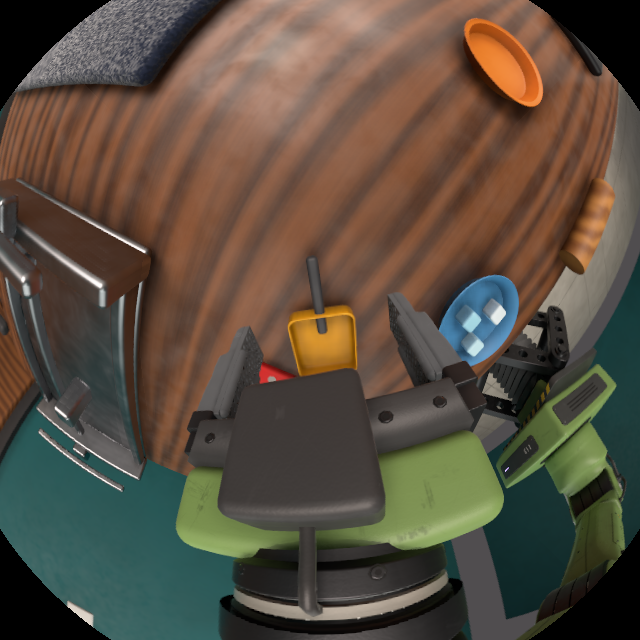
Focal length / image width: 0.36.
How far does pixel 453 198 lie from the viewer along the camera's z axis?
189mm

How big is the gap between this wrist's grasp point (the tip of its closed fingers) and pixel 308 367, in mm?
141

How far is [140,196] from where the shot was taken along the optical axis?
0.167 meters

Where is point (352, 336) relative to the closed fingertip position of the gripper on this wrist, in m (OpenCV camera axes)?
(0.036, 0.014, 0.104)

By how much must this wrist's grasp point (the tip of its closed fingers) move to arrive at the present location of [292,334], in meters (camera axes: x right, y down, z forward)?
(-0.031, 0.011, 0.091)

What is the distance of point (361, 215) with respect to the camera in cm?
20.0

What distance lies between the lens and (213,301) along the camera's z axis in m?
0.237

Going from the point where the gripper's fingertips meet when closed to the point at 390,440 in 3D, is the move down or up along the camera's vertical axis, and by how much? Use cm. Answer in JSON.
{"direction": "down", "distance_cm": 2.9}

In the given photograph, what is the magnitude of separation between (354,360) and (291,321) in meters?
0.096

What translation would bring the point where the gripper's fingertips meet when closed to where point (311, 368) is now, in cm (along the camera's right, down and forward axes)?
(-1.2, 5.6, 12.8)

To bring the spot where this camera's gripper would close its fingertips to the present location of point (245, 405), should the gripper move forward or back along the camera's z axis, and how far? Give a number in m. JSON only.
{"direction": "back", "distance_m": 0.107}

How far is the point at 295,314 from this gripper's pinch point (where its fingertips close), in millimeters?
86

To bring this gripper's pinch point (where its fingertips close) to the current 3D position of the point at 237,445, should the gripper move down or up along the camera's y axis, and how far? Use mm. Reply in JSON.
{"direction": "down", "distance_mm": 22}

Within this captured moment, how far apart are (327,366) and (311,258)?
14.2 cm

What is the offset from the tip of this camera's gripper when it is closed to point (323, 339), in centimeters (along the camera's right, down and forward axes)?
(0.3, 1.8, 11.0)

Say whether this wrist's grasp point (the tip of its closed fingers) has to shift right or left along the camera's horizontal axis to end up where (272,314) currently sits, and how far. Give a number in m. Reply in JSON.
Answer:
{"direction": "left", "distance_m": 0.053}

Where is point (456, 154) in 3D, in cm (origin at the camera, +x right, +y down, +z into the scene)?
(14.0, -16.9, 16.3)

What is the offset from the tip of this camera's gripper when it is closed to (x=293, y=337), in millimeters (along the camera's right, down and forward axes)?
(-30, 15, 95)

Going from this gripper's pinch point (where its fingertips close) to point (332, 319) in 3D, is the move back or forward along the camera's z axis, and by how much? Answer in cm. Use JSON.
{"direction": "forward", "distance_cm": 9.7}

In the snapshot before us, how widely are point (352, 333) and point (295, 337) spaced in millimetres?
65
